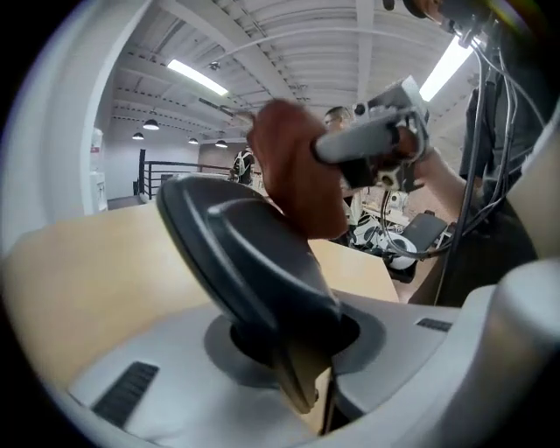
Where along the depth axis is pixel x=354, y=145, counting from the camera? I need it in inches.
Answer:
3.5 in
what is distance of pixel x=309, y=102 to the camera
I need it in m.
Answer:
2.605 m
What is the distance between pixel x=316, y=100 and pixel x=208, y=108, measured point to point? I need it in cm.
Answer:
314.3 cm
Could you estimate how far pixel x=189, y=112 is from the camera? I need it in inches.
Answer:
115.7 in
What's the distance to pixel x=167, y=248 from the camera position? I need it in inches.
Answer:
10.5 in
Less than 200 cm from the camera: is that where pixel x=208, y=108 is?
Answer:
Nope
